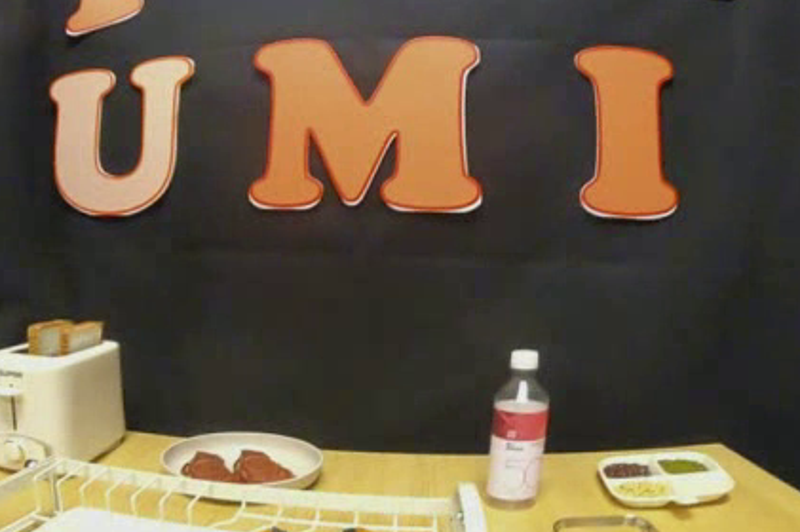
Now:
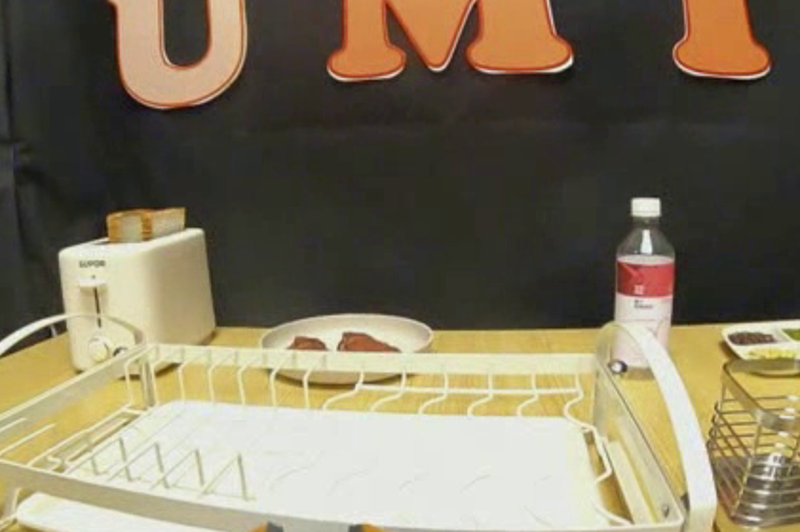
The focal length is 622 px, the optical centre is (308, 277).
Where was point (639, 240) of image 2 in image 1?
[515, 389]
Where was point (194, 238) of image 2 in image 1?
[109, 352]
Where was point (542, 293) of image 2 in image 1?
[432, 421]
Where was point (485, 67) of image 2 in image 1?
[396, 204]
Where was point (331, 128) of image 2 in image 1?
[248, 251]
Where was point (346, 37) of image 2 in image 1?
[269, 164]
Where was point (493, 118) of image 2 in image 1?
[400, 253]
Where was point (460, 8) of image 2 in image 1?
[379, 143]
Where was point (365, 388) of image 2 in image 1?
[246, 515]
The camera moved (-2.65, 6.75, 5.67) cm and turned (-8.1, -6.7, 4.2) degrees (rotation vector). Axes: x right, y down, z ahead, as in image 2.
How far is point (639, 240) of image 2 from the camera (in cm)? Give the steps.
In image 1: (515, 389)
Lens distortion: too large to triangulate
Depth ≈ 53.8 cm
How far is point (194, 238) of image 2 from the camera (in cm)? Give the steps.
In image 1: (109, 352)
Lens distortion: too large to triangulate
Depth ≈ 75.3 cm
